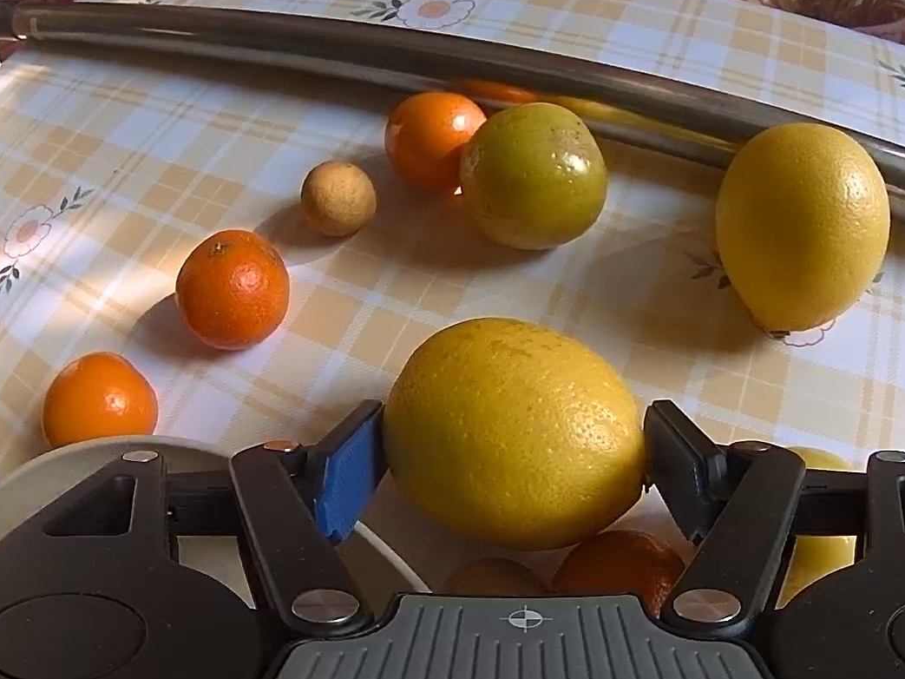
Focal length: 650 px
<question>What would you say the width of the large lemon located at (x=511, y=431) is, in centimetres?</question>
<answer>Just about 5.1cm.</answer>
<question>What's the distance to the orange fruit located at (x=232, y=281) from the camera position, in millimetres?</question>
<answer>Estimated at 182mm.</answer>
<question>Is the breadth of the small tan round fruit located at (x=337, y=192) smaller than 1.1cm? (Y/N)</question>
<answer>N</answer>
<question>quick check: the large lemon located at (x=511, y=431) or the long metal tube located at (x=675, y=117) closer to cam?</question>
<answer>The large lemon is closest.</answer>
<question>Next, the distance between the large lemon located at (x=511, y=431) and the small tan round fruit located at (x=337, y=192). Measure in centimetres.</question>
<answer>About 12.5cm, straight-line.</answer>
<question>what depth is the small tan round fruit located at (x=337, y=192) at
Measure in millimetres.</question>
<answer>I'd estimate 210mm.</answer>
